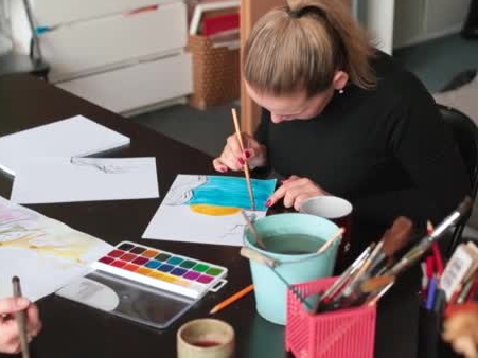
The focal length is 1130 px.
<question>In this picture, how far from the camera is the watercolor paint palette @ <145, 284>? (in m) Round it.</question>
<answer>around 1.6 m</answer>
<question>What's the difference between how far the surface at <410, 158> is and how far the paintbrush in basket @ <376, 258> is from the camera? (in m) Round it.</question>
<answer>around 0.5 m</answer>
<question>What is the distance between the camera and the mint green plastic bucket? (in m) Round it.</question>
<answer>around 1.5 m</answer>
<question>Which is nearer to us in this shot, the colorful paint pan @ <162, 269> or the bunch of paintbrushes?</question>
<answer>the bunch of paintbrushes</answer>
